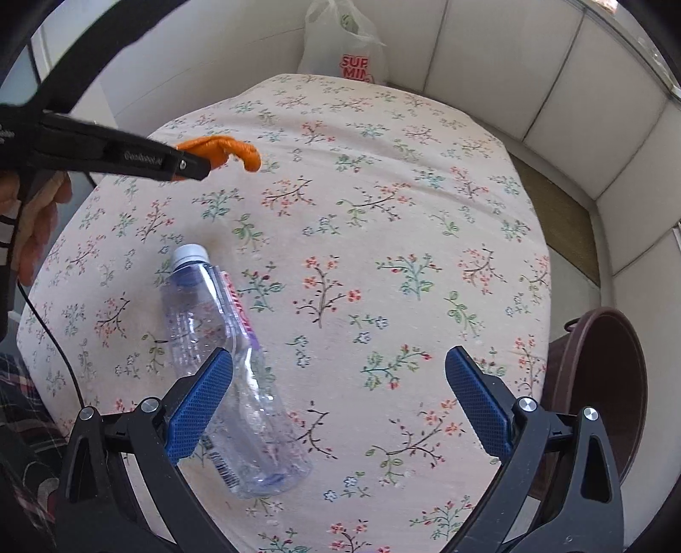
[request] i need the depth for the point at (540, 333)
Give it in metres.
[reply] 0.200 m
[request] Is the point at (230, 256) at a shallower depth than the point at (198, 145)?
[reply] no
[request] What's the depth to the point at (499, 223)? Give it in metres.
[reply] 0.256 m
[request] In terms of depth, which comes first from the camera: the point at (421, 134) or the point at (306, 271)?
[reply] the point at (306, 271)
[request] Where along the depth axis is the point at (471, 211), counting from the camera? Give it in metres.
[reply] 0.258 m
[request] dist the point at (230, 256) to the point at (306, 271)? Give it in metres.
[reply] 0.070 m
